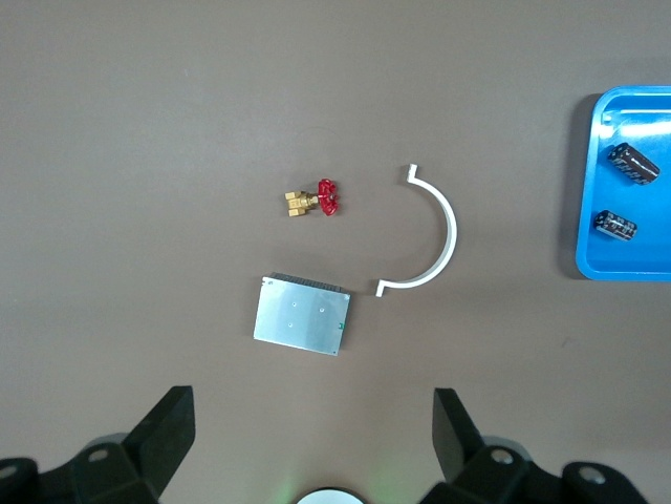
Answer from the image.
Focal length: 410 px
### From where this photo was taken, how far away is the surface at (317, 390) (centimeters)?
66.0

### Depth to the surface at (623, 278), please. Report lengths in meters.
0.578

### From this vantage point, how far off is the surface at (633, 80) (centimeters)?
55.5

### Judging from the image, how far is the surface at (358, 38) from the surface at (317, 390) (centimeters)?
53.2

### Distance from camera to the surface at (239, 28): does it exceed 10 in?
Yes.

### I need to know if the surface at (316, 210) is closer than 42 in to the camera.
Yes.

